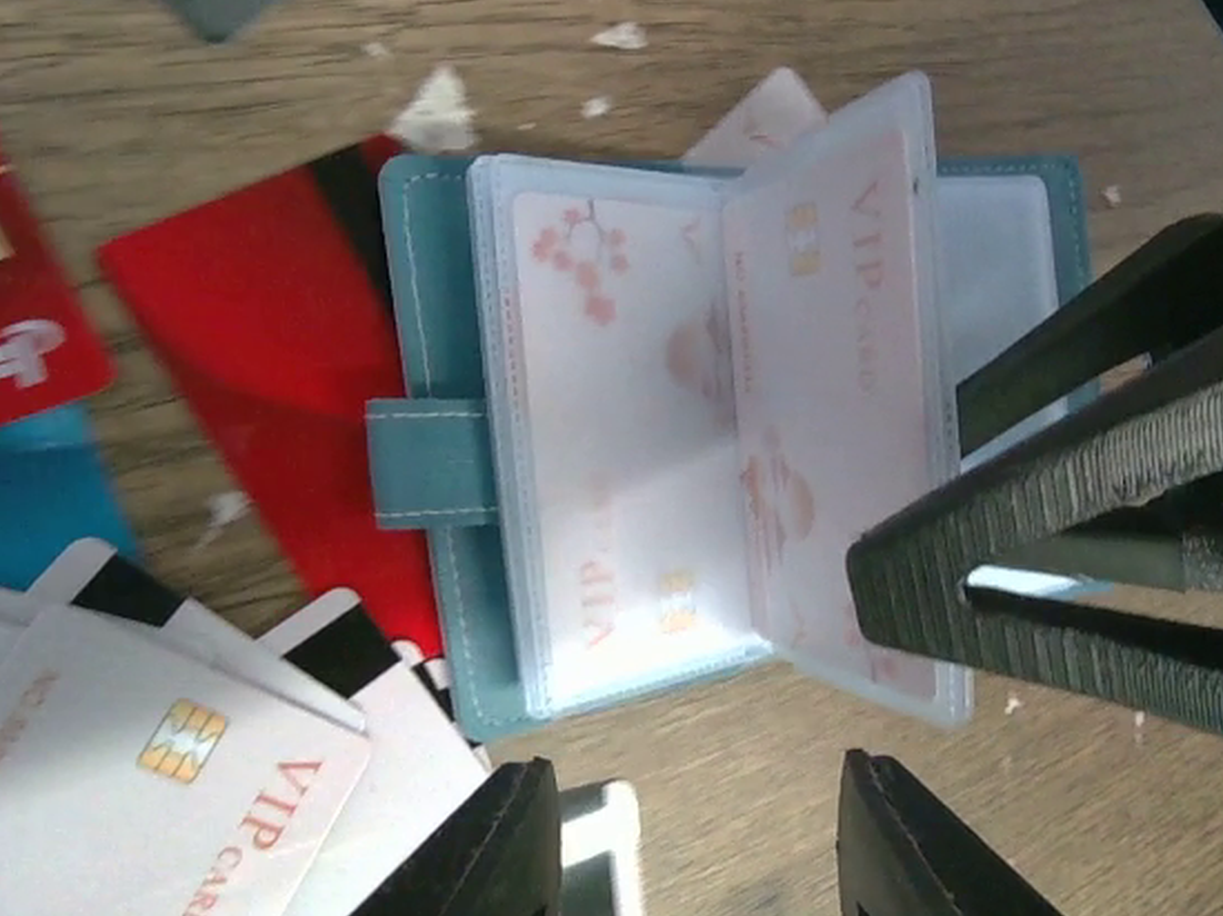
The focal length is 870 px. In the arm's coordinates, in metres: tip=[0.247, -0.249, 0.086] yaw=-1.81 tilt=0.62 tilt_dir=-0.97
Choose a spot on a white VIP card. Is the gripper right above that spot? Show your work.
White VIP card: at (161, 801)
Spot straight below the gripper: (540, 695)
Error right in the image ≈ -0.060 m
Error up in the image ≈ -0.013 m
Image right, in the arm's axes = (cos(yaw), sin(yaw)) = (cos(-1.81), sin(-1.81)) = (-0.237, -0.972)
Image up, in the arm's axes = (-sin(yaw), cos(yaw)) = (0.972, -0.237)
Move = error right · image right + error up · image up = -0.060 · (-0.237, -0.972) + (-0.013) · (0.972, -0.237) = (0.002, 0.061) m
New position = tip + move = (0.247, -0.249) + (0.002, 0.061) = (0.249, -0.188) m
Length of the move = √(0.002² + 0.061²) = 0.061 m
Lined up (within 0.02 m)? 0.061 ≥ 0.02, so no
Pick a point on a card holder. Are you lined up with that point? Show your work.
Card holder: at (423, 190)
Spot straight below the gripper: (540, 695)
Error right in the image ≈ -0.020 m
Error up in the image ≈ 0.089 m
Image right, in the arm's axes = (cos(yaw), sin(yaw)) = (cos(-1.81), sin(-1.81)) = (-0.237, -0.972)
Image up, in the arm's axes = (-sin(yaw), cos(yaw)) = (0.972, -0.237)
Move = error right · image right + error up · image up = -0.020 · (-0.237, -0.972) + 0.089 · (0.972, -0.237) = (0.091, -0.002) m
New position = tip + move = (0.247, -0.249) + (0.091, -0.002) = (0.338, -0.251) m
Length of the move = √(0.091² + (-0.002)²) = 0.091 m
Lined up (within 0.02 m)? 0.091 ≥ 0.02, so no
